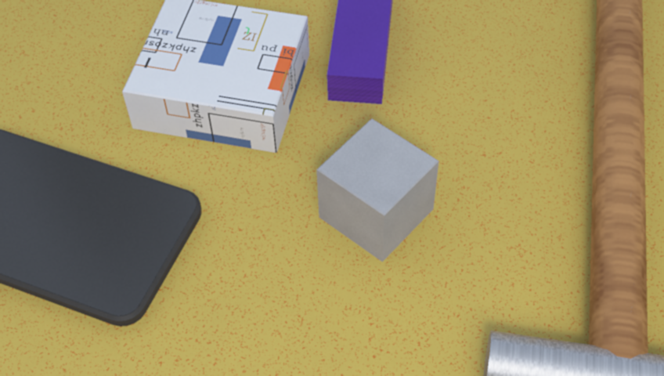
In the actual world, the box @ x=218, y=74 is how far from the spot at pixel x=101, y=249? 4.2 inches.
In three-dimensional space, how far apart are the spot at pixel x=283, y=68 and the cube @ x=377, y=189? 3.7 inches.
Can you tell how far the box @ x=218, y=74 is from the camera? 19.6 inches.
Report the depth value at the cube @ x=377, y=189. 17.4 inches.
